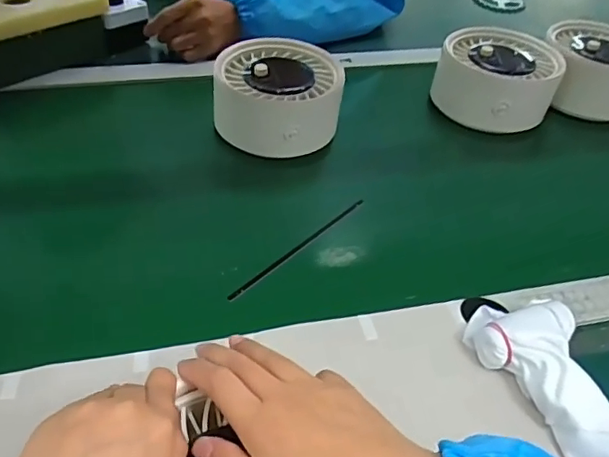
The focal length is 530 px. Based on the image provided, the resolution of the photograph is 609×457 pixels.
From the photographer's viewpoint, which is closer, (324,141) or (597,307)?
(597,307)

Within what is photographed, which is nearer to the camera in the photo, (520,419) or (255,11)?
(520,419)

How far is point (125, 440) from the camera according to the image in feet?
0.710

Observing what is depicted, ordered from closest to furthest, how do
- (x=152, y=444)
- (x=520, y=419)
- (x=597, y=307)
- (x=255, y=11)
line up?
(x=152, y=444) → (x=520, y=419) → (x=597, y=307) → (x=255, y=11)

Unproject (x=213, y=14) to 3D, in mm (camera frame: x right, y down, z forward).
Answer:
(-121, -283, 698)

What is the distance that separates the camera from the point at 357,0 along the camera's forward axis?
2.549 ft

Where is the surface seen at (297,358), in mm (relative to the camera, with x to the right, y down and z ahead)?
(-5, 97, 399)

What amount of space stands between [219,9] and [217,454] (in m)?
0.608

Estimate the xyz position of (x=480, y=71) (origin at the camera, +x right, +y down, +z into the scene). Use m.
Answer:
(0.200, -0.178, 0.624)

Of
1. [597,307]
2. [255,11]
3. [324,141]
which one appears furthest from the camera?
[255,11]

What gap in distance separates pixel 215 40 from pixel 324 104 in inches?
9.19

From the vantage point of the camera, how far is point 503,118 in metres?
0.637

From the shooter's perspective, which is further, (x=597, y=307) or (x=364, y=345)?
(x=597, y=307)

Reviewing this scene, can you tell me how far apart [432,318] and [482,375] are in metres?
0.056

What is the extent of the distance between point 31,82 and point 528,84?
58.3cm

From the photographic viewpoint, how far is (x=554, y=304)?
41.7 centimetres

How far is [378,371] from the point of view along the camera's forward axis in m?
0.409

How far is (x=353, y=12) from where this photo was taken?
77.9cm

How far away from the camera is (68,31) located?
0.652 meters

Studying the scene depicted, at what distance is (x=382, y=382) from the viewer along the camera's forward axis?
406 mm

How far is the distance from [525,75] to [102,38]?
1.743 ft

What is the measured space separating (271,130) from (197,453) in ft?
1.194

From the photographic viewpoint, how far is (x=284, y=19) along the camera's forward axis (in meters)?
0.739
